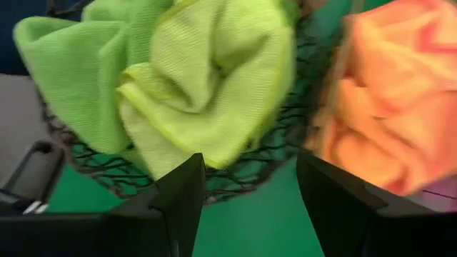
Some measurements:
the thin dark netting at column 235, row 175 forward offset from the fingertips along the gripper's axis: 14.4cm.
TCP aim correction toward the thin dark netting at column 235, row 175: Left: 0.1cm / down: 9.4cm.
